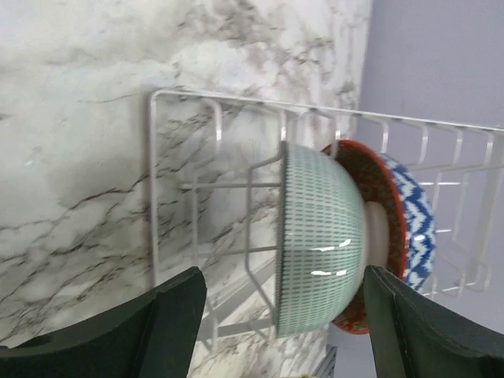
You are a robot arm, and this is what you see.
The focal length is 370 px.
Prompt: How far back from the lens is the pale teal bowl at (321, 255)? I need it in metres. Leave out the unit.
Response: 0.165

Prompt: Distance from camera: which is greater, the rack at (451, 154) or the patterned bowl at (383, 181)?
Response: rack

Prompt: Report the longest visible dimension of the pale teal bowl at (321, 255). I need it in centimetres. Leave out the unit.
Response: 9.0

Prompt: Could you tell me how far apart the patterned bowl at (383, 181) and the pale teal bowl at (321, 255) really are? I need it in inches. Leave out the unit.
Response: 2.1

